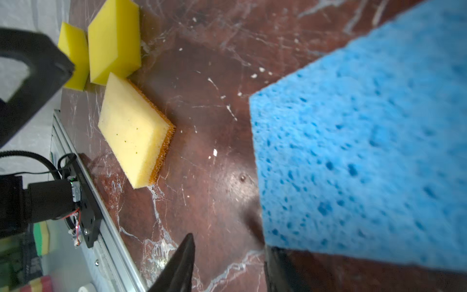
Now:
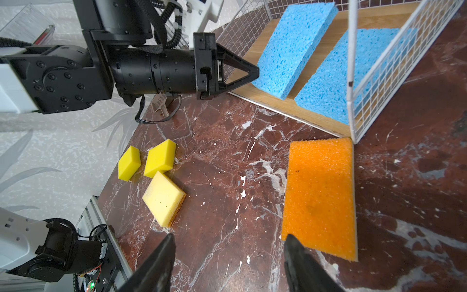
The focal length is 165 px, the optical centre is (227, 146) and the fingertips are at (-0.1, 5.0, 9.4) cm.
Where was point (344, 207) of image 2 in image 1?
out of view
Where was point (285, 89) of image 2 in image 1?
out of view
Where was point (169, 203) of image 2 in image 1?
[140, 146]
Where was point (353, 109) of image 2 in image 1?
out of view
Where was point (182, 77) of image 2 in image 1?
out of view
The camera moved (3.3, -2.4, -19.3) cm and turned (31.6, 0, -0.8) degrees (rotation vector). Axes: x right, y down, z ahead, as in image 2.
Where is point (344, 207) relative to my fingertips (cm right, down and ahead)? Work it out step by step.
Same point in image 1: out of view, so can't triangulate
Estimated depth ≈ 16.6 cm
Right of the camera ≈ 11.9 cm
Down from the camera ≈ 5.7 cm
From the fingertips = (right, down, depth) − fingertips = (11.9, 5.7, 16.6) − (-0.1, 5.0, 9.4) = (12.0, 0.7, 7.2) cm
Between the fingers? no
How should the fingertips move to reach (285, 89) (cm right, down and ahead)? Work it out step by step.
Same point in image 1: out of view, so can't triangulate
Estimated depth ≈ 22.9 cm
Right of the camera ≈ 8.1 cm
Down from the camera ≈ -7.5 cm
From the fingertips = (right, down, depth) − fingertips = (8.1, -7.5, 22.9) − (-0.1, 5.0, 9.4) = (8.2, -12.5, 13.5) cm
Between the fingers? no
